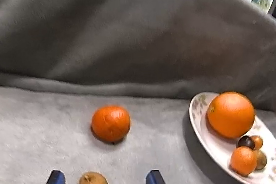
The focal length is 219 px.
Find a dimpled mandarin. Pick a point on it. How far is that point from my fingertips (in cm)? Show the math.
Where the fingertips would meet: pixel (105, 176), depth ≈ 13.1 cm
Dimpled mandarin: pixel (110, 123), depth ≈ 21.6 cm
Ahead = object depth - fingertip depth = 21.6 - 13.1 = 8.5 cm
Right of the fingertips ≈ 0.5 cm
Down from the fingertips ≈ -3.1 cm
Straight-line distance = √(ahead² + right² + down²) = √(8.5² + 0.5² + (-3.1)²) = 9.1 cm
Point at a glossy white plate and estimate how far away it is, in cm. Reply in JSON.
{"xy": [269, 178], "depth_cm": 22.2}
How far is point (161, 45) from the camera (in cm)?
25.9
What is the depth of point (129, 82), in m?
0.304
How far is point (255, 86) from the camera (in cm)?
35.5
